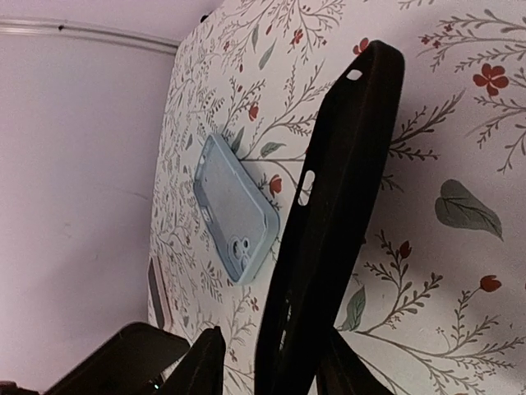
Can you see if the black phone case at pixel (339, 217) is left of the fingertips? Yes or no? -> No
